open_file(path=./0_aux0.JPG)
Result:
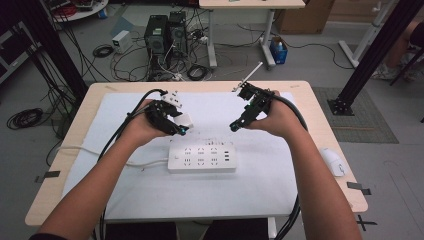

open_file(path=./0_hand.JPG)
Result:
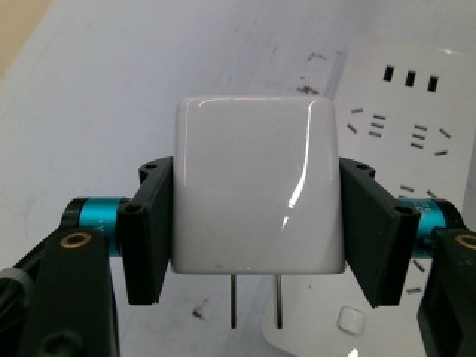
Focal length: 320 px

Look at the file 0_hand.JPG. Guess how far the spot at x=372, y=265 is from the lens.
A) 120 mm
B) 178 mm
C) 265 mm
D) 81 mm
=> D
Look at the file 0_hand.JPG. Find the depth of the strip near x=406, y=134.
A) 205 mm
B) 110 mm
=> A
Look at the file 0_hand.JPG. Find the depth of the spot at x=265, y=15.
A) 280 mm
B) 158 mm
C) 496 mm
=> A
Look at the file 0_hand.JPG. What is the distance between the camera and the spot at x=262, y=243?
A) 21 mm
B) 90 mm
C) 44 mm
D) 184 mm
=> B
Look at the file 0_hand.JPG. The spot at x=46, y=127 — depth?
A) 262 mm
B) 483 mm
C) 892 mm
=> A
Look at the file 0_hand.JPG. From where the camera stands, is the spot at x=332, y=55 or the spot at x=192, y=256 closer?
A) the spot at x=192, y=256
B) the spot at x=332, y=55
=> A
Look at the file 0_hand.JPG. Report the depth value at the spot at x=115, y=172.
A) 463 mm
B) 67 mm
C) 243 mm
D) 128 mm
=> C
